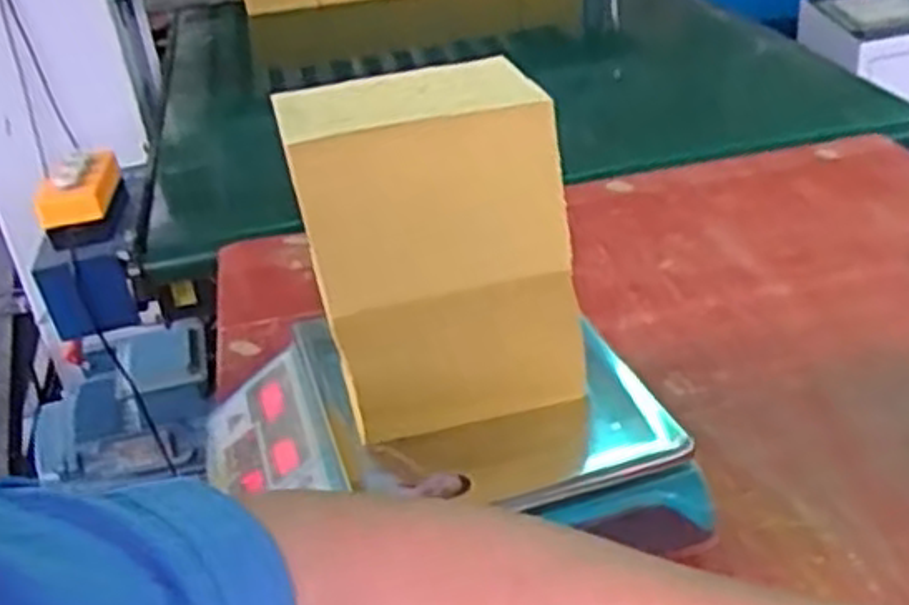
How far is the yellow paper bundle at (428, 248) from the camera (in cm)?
68.9
